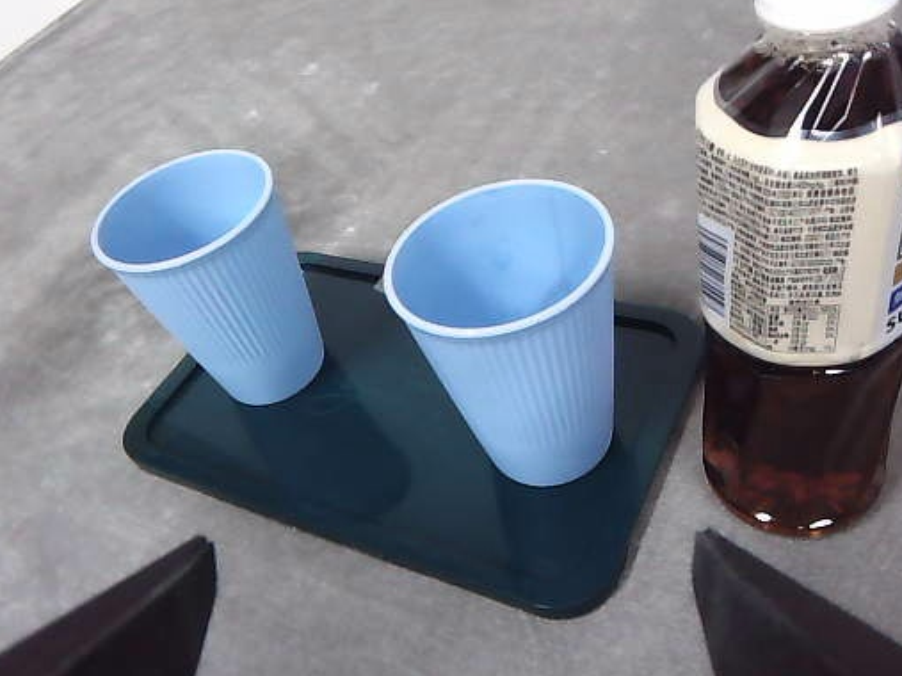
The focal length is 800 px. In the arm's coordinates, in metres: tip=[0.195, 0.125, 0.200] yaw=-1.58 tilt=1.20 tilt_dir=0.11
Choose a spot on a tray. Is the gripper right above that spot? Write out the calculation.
Tray: pixel (406, 479)
Going straight down, the gripper lands: below the picture
Offset right in the picture ≈ -0.070 m
Offset up in the picture ≈ 0.153 m
Picture right, in the arm's axes = (cos(yaw), sin(yaw)) = (cos(-1.58), sin(-1.58)) = (-0.009, -1.000)
Picture up, in the arm's axes = (-sin(yaw), cos(yaw)) = (1.000, -0.009)
Move = offset right × picture right + offset up × picture up = -0.070 × (-0.009, -1.000) + 0.153 × (1.000, -0.009) = (0.154, 0.069) m
Target = tip + move = (0.195, 0.125) + (0.154, 0.069) = (0.349, 0.194) m
Distance to move = √(0.154² + 0.069²) = 0.169 m
Lined up (within 0.02 m)? 0.169 ≥ 0.02, so no
